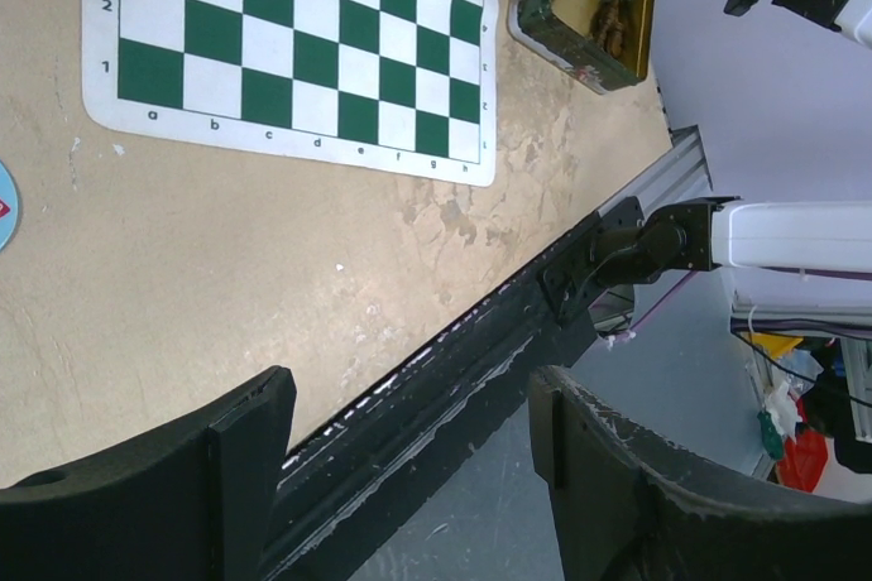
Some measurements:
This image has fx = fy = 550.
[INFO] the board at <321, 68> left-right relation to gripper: Left.
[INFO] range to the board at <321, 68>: 409 millimeters.
